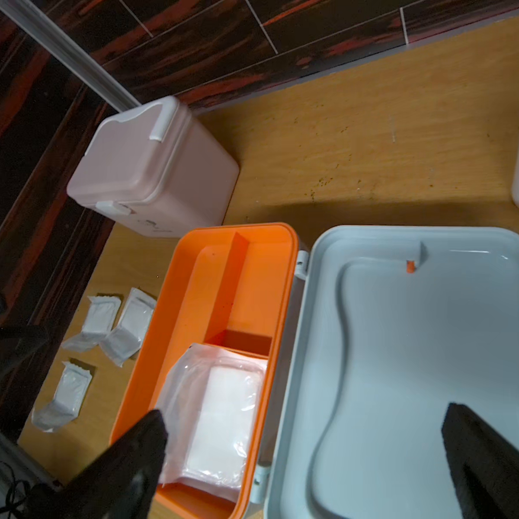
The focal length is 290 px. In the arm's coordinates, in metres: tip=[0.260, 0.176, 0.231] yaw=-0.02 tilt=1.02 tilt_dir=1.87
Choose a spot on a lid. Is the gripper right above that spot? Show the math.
Lid: pixel (421, 327)
Going straight down, the gripper lands at: (389, 421)
Gap right in the image ~ 0.030 m
Gap up in the image ~ 0.059 m
Image right, in the arm's axes = (cos(yaw), sin(yaw)) = (cos(-0.02), sin(-0.02)) = (1.000, -0.020)
Image up, in the arm's axes = (-sin(yaw), cos(yaw)) = (0.020, 1.000)
Move = gap right * image right + gap up * image up = 0.030 * (1.000, -0.020) + 0.059 * (0.020, 1.000) = (0.031, 0.058) m
New position = tip + move = (0.260, 0.176) + (0.031, 0.058) = (0.291, 0.234) m
Distance to move = sqrt(0.031**2 + 0.058**2) = 0.066 m
Lined up (within 0.02 m)? 0.066 >= 0.02, so no
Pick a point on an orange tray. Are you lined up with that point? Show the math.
Orange tray: pixel (224, 294)
Going straight down, the gripper lands at: (389, 421)
Gap right in the image ~ -0.138 m
Gap up in the image ~ 0.100 m
Image right, in the arm's axes = (cos(yaw), sin(yaw)) = (cos(-0.02), sin(-0.02)) = (1.000, -0.020)
Image up, in the arm's axes = (-sin(yaw), cos(yaw)) = (0.020, 1.000)
Move = gap right * image right + gap up * image up = -0.138 * (1.000, -0.020) + 0.100 * (0.020, 1.000) = (-0.136, 0.103) m
New position = tip + move = (0.260, 0.176) + (-0.136, 0.103) = (0.124, 0.279) m
Distance to move = sqrt((-0.136)**2 + 0.103**2) = 0.171 m
Lined up (within 0.02 m)? 0.171 >= 0.02, so no
